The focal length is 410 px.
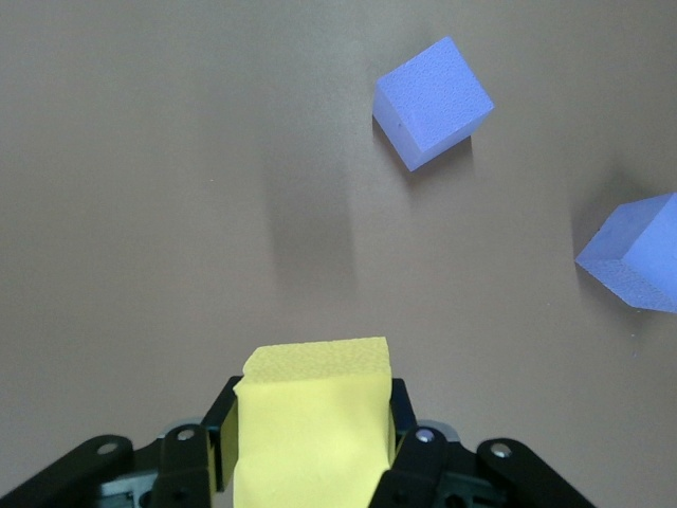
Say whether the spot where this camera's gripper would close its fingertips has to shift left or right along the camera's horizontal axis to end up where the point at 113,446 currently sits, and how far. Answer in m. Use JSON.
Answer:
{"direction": "left", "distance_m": 0.050}

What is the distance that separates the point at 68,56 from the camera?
0.352 m

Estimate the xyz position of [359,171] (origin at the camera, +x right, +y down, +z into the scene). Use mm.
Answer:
(14, -72, 344)

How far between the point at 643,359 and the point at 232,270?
350 millimetres

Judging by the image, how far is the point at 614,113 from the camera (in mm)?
338

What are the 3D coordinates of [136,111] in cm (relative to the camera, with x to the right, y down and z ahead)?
(-17.6, -12.6, 35.0)

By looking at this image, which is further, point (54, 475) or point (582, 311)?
point (582, 311)

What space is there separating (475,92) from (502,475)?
255mm

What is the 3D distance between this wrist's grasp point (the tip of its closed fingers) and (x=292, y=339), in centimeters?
18.3

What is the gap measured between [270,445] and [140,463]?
4.2 centimetres

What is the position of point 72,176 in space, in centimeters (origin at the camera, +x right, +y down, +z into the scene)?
(-23.3, -7.1, 35.1)

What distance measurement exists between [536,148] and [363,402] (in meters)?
0.290

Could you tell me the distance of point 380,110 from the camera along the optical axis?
0.316m

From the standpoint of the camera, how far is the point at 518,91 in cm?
34.0

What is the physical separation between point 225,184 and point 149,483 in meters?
0.276

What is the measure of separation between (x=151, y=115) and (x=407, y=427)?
338mm

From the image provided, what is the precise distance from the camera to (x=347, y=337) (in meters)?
0.343

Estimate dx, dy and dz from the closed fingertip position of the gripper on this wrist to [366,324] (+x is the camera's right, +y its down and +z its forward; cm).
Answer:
(3.1, -0.7, 17.8)

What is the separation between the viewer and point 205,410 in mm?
346

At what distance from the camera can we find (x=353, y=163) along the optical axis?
13.54 inches

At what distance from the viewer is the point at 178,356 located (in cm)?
34.7

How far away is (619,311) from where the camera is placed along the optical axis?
0.337 m

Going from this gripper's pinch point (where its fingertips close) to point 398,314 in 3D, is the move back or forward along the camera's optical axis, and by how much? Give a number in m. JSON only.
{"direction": "forward", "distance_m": 0.178}

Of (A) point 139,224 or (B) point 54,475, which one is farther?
(A) point 139,224
